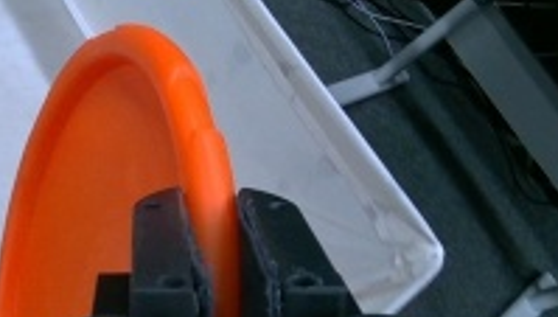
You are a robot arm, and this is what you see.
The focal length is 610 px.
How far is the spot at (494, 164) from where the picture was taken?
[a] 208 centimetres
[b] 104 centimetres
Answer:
a
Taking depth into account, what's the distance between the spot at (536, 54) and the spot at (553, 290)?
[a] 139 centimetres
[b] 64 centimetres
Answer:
b
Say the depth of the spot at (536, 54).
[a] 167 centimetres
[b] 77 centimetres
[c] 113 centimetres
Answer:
a
